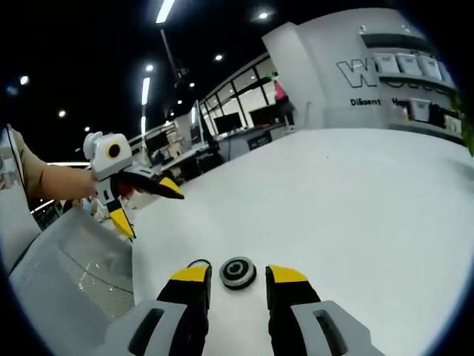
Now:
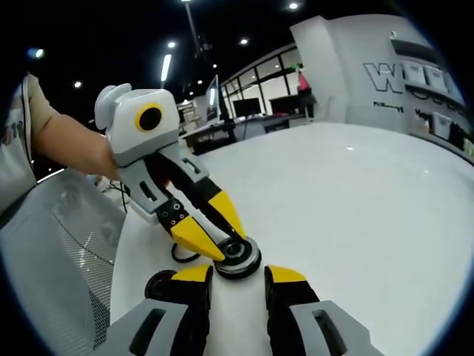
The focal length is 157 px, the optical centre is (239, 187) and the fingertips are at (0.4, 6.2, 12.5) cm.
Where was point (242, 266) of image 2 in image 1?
[242, 279]
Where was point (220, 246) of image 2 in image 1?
[224, 266]
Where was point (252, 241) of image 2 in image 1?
[249, 258]
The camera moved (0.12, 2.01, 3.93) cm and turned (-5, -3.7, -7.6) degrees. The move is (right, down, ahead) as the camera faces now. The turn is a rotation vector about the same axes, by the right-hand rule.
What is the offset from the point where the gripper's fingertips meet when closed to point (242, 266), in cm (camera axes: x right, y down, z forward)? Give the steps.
Same point in image 1: (242, 279)
Lens distortion: too large to triangulate
Estimated depth ≈ 11.5 cm
Right of the camera ≈ 0.2 cm
Down from the camera ≈ 6.3 cm
Offset = (right, down, depth) - fingertips = (0.2, 6.3, 11.5) - (0.4, 6.2, 12.5) = (-0.2, 0.1, -1.0) cm
Would the fingertips close on that exact spot? yes
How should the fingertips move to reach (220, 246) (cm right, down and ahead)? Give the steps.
Same point in image 1: (224, 266)
Lens distortion: small
Without the rotation = (224, 266) rotated by (5, 3.7, 7.6) degrees = (226, 247)
Disparity in x = 226 - 220 = 6 px, too small to triangulate
Estimated depth ≈ 13.5 cm
Right of the camera ≈ -1.7 cm
Down from the camera ≈ 5.3 cm
Offset = (right, down, depth) - fingertips = (-1.7, 5.3, 13.5) - (0.4, 6.2, 12.5) = (-2.1, -0.9, 1.0) cm
Would the fingertips close on that exact spot? maybe
